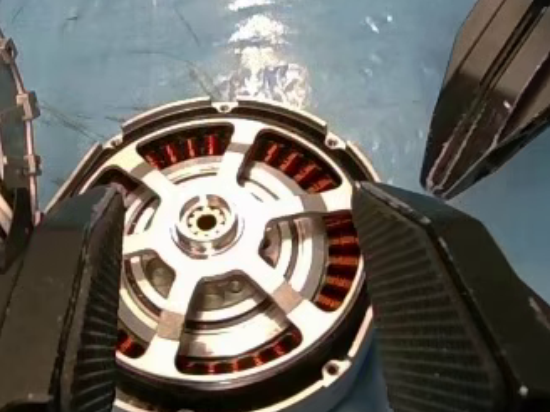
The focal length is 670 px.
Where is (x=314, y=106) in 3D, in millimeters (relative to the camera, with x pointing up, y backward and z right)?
(36, -239, 14)

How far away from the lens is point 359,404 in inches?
7.17

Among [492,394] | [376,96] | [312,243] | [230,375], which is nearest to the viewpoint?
[492,394]

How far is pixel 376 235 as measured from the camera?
0.343 ft

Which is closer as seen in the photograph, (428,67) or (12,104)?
(12,104)

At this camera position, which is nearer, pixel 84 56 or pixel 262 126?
pixel 262 126

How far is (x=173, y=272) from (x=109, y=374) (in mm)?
91

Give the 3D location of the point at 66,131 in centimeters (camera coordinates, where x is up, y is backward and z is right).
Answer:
(2.8, -24.1, -7.9)

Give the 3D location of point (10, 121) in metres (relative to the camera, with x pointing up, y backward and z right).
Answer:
(0.022, -0.166, -0.069)

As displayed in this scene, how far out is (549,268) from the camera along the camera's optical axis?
19.9cm

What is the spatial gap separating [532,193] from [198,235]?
0.105m

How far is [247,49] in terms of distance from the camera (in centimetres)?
25.8

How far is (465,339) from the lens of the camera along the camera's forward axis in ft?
0.241

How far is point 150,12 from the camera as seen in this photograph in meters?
0.277

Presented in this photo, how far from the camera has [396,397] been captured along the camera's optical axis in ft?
0.327

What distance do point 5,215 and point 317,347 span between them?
0.082m

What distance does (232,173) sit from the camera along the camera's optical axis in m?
0.186

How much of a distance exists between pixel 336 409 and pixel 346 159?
6.7 cm

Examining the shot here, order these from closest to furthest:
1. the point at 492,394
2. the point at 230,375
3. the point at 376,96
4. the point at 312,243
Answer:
the point at 492,394
the point at 230,375
the point at 312,243
the point at 376,96

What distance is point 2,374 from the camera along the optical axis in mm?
63

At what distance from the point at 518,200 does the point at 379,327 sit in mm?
119

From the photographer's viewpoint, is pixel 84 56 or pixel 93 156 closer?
pixel 93 156

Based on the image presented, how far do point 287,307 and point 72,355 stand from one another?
0.339ft
